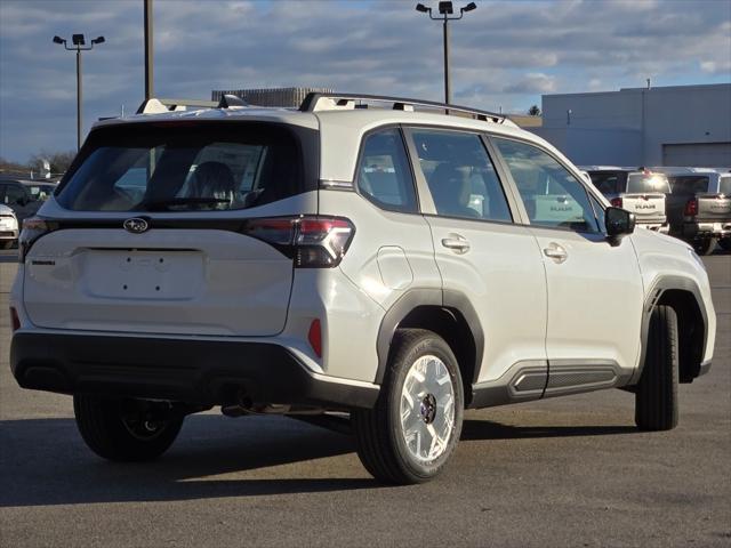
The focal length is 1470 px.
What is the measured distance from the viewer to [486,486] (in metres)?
7.32

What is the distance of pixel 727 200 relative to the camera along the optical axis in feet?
113

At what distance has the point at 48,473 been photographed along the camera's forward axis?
7.71m

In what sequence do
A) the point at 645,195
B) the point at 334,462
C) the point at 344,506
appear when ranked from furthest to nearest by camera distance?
the point at 645,195 > the point at 334,462 > the point at 344,506

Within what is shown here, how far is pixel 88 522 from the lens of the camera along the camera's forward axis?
6469mm

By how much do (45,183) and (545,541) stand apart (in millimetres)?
37972

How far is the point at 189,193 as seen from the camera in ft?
22.9

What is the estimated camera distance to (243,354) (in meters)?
6.64

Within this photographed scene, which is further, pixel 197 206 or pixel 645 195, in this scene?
pixel 645 195

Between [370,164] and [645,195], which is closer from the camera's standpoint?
[370,164]

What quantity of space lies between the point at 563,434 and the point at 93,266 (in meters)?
3.43

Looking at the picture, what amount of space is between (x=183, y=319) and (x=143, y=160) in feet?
3.09

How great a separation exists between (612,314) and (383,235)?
7.15 feet

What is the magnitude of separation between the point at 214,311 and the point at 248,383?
1.24 ft

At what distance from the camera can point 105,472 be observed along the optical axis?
7.79 meters

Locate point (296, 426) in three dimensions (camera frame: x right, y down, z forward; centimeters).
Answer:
(-45, 99, 954)

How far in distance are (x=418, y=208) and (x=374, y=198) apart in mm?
368

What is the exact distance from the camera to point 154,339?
22.5 ft

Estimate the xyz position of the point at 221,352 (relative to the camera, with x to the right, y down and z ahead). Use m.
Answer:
(-0.66, 0.36, 6.68)

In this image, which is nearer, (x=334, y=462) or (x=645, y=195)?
(x=334, y=462)

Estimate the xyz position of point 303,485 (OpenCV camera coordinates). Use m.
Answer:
(-0.31, 1.06, 7.36)

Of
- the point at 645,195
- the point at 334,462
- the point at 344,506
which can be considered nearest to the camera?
the point at 344,506

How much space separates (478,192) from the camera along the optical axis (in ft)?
25.9
